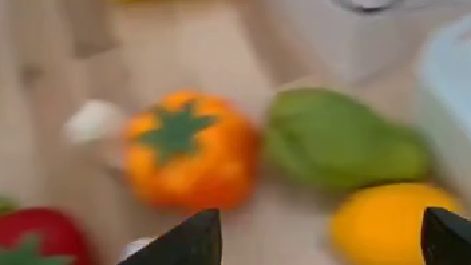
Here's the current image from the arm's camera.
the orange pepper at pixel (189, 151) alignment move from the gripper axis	0.06 meters left; 0.03 meters down.
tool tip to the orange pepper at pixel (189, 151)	0.15 meters.
